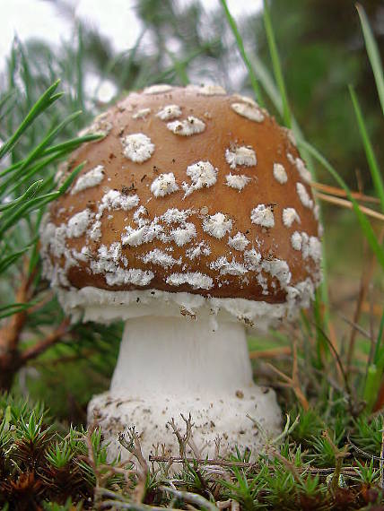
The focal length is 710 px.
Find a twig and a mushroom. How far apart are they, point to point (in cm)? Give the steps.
Twig: at (200, 462), depth: about 16.1 cm
Mushroom: at (187, 257), depth: about 17.5 cm
Gap in the image plane: about 4.6 cm
Depth gap = 17.5 - 16.1 = 1.4 cm
Straight-line distance = sqrt(gap in the image plane^2 + depth gap^2) = sqrt(4.6^2 + 1.4^2) = 4.8 cm
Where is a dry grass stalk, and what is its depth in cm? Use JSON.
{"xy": [293, 379], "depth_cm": 19.7}
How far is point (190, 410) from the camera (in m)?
0.186
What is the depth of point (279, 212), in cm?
18.5
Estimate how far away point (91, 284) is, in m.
0.185
